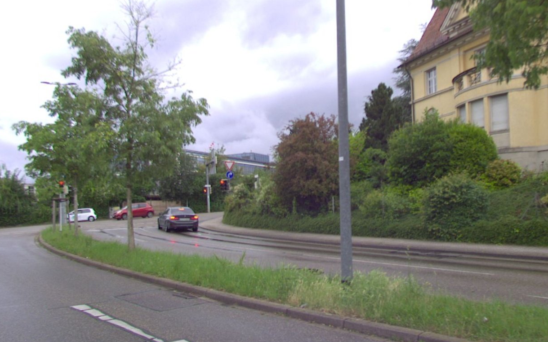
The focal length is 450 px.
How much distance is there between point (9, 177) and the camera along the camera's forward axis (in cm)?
5526

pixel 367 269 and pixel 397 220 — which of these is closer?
pixel 367 269

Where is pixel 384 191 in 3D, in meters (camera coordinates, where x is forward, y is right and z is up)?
(21.62, 5.43, -0.98)

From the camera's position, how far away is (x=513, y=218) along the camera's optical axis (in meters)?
15.0

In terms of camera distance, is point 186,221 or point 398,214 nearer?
point 398,214

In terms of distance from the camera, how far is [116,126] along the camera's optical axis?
13.2 meters

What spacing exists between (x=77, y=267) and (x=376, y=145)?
2016cm

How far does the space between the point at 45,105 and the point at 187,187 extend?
4056 cm

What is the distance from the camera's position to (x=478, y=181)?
16.1 meters

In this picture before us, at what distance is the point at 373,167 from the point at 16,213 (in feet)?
146

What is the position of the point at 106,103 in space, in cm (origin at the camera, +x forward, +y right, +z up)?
(1307, -469, 183)

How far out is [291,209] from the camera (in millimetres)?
24534

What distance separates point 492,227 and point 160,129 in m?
11.0

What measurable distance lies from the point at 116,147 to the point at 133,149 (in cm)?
163

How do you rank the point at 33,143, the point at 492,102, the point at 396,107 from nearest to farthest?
the point at 33,143 → the point at 492,102 → the point at 396,107

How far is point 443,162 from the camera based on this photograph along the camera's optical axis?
18778mm

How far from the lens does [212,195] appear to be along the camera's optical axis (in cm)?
5897

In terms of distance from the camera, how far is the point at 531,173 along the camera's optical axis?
58.1 feet

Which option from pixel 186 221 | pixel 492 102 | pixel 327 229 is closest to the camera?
pixel 327 229

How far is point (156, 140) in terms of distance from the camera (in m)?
11.3

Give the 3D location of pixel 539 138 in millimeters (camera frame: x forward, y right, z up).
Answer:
(21027, 12775, 1526)

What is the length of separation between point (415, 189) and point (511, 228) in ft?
21.5

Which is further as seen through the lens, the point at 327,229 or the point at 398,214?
the point at 327,229
